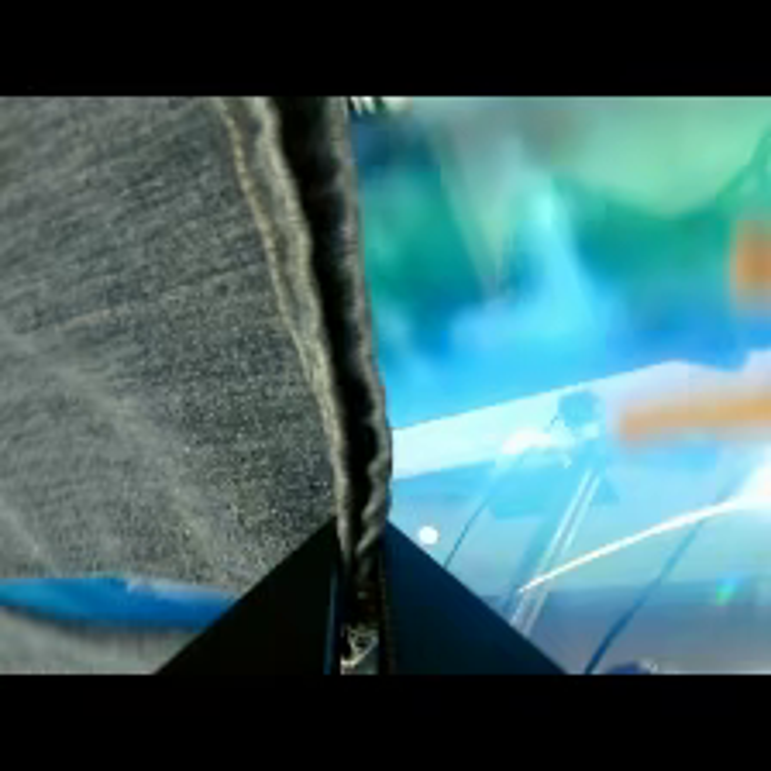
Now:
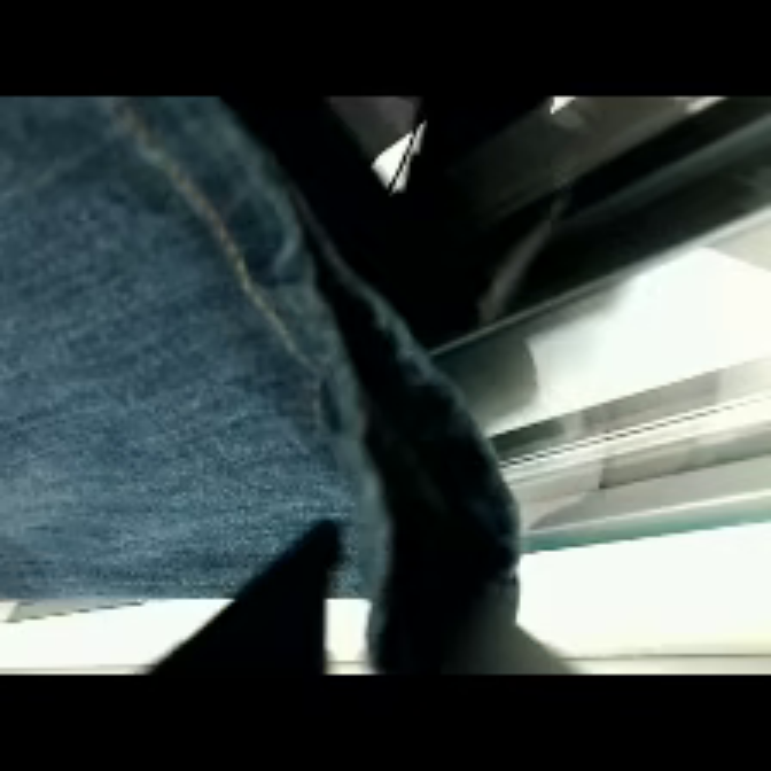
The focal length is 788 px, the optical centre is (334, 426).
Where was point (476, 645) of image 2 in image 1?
on the gripper
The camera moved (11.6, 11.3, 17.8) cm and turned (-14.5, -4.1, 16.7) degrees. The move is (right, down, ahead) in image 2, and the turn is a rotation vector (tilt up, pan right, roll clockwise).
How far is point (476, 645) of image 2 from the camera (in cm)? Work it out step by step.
Same point in image 1: it moves with the camera, so can't triangulate
Depth by eye ≈ 10.9 cm
